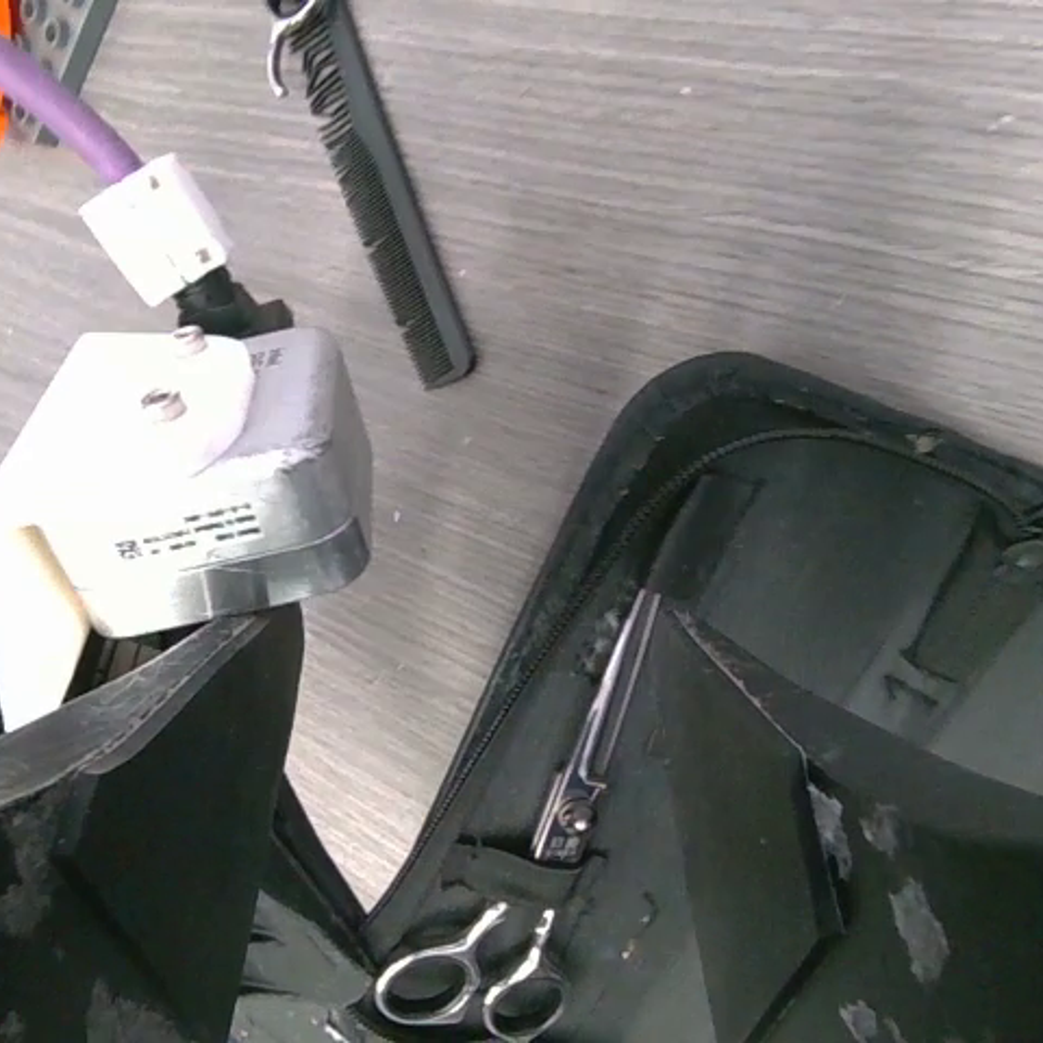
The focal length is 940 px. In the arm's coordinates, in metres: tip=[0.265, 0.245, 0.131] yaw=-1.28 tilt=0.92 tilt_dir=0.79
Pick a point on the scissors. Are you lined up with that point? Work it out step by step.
Scissors: at (522, 1004)
Where the gripper would land if lowered vertically: (689, 554)
Error right in the picture ~ -0.041 m
Error up in the picture ~ -0.131 m
Picture right, in the arm's axes = (cos(yaw), sin(yaw)) = (cos(-1.28), sin(-1.28)) = (0.287, -0.958)
Picture up, in the arm's axes = (-sin(yaw), cos(yaw)) = (0.958, 0.287)
Move = error right * picture right + error up * picture up = -0.041 * (0.287, -0.958) + (-0.131) * (0.958, 0.287) = (-0.137, 0.002) m
New position = tip + move = (0.265, 0.245) + (-0.137, 0.002) = (0.128, 0.247) m
Distance to move = sqrt((-0.137)**2 + 0.002**2) = 0.137 m
Lined up (within 0.02 m)? 0.137 >= 0.02, so no
